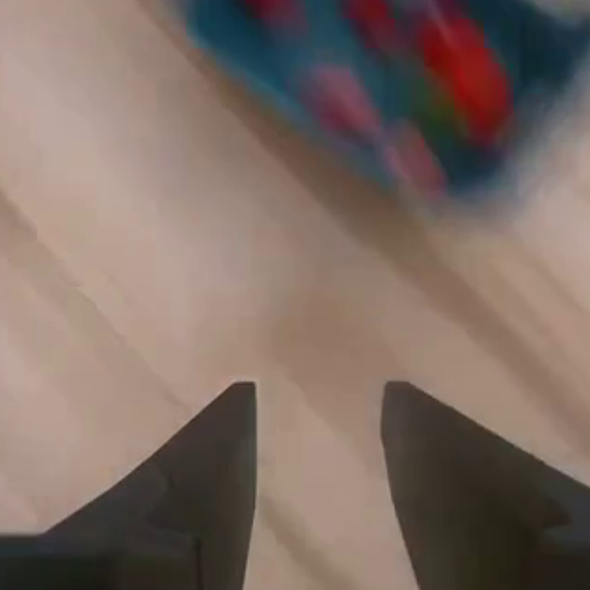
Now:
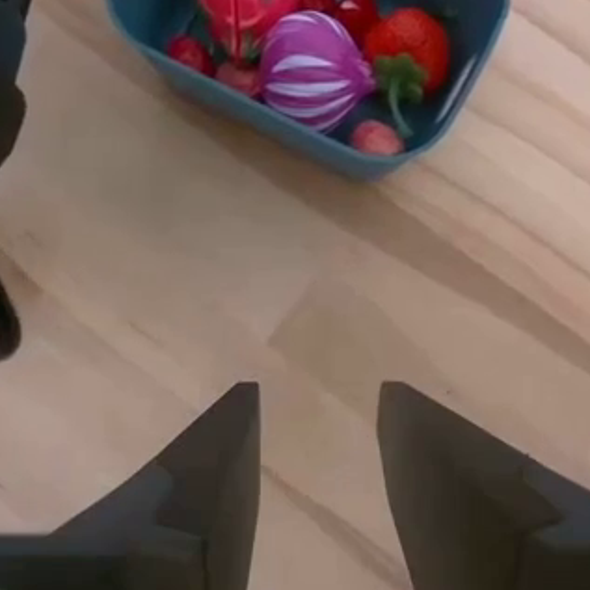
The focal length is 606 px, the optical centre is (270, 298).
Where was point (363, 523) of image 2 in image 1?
[319, 544]
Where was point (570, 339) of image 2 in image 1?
[570, 411]
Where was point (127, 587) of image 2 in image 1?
on the gripper
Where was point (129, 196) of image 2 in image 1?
[152, 169]
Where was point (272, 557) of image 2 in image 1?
hidden
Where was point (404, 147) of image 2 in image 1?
[446, 180]
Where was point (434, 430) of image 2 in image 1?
on the gripper
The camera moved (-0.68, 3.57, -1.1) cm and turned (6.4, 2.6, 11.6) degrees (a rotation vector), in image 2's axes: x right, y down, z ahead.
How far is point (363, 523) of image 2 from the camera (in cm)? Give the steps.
Same point in image 1: (319, 544)
Lens distortion: small
With the camera's turn undone = (319, 544) rotated by (-6.4, -2.6, -11.6) degrees = (351, 612)
Shift in y = 612 - 523 = 89 px
Pixels from centre = 612 - 298 = 314 px
Depth = (focal length · move down - pixels from centre · move ahead) / shift = (606 · 3.57 - 314 · (-1.1)) / 89 = (2163.42 - (-345.4)) / 89 = 2508.82 / 89 = 28.2 cm
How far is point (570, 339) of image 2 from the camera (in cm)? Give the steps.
Same point in image 1: (570, 411)
Lens distortion: small
With the camera's turn undone = (570, 411) rotated by (-6.4, -2.6, -11.6) degrees = (566, 418)
Shift in y = 418 - 339 = 79 px
Pixels from centre = 418 - 298 = 120 px
Depth = (focal length · move down - pixels from centre · move ahead) / shift = (606 · 3.57 - 120 · (-1.1)) / 79 = (2163.42 - (-132)) / 79 = 2295.42 / 79 = 29.1 cm
